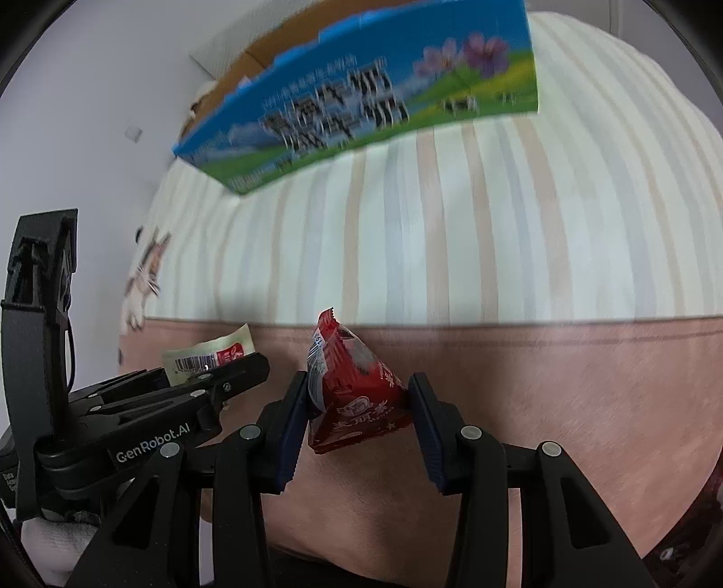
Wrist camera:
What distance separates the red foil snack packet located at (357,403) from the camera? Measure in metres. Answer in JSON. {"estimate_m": 0.097}
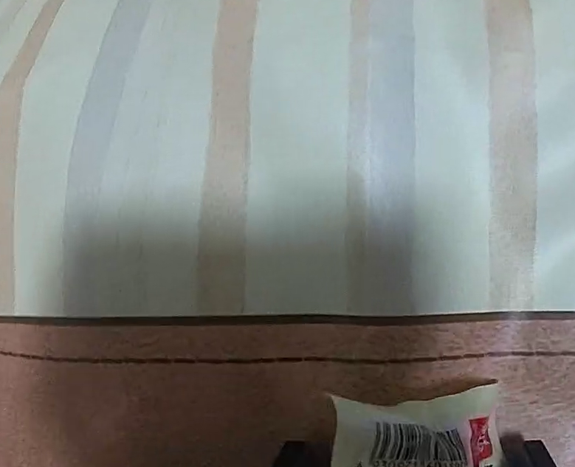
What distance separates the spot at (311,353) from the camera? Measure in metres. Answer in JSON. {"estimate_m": 0.105}
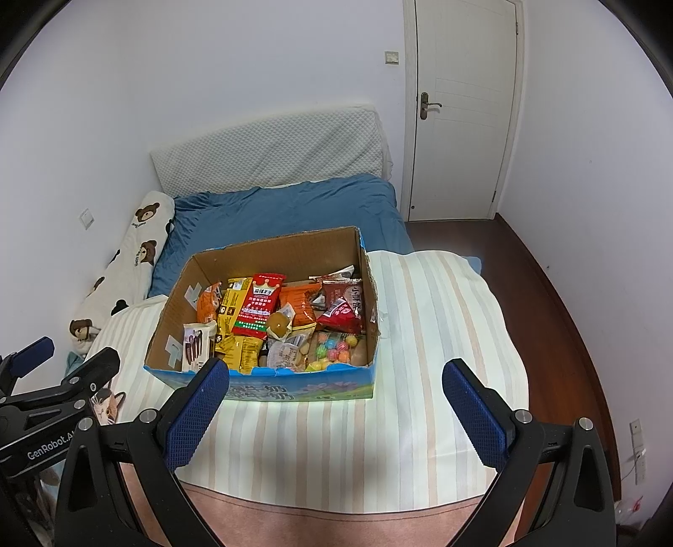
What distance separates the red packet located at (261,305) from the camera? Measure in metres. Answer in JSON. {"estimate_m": 0.425}
